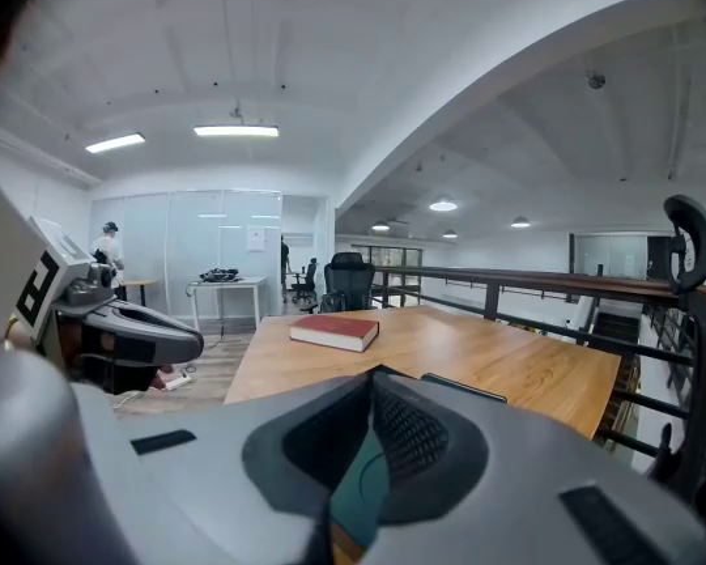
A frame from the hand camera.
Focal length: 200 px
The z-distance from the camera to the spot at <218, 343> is 230.2 centimeters.
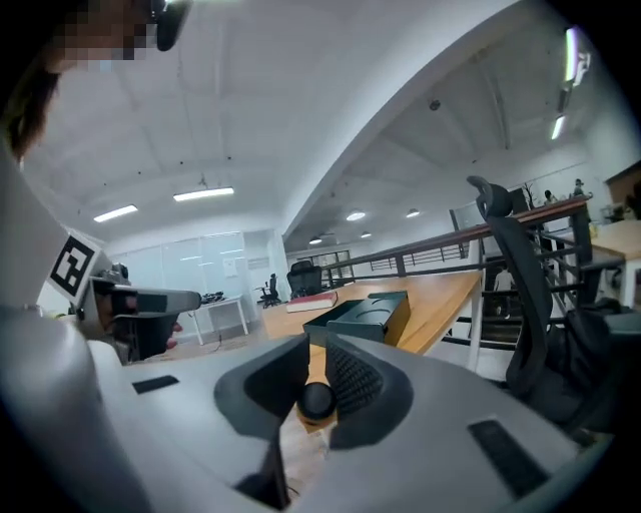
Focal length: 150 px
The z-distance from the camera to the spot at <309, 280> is 207.9 centimeters.
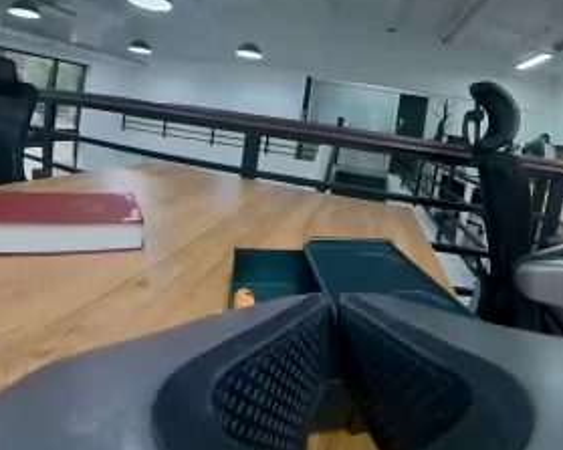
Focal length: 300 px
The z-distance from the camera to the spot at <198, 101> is 607.6 centimeters.
